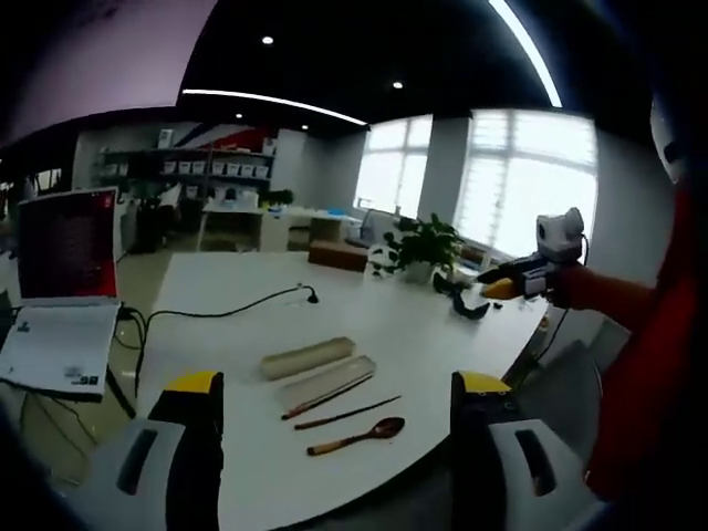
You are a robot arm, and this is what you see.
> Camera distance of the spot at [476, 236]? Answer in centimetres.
Maybe 260.3 cm.
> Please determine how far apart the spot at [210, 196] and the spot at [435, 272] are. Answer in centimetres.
About 538.5 cm apart.
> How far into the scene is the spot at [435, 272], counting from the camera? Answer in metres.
Depth: 1.215 m.
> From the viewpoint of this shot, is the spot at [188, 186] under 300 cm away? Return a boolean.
false
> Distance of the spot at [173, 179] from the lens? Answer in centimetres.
415.0 cm, roughly.
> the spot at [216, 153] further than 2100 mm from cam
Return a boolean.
true
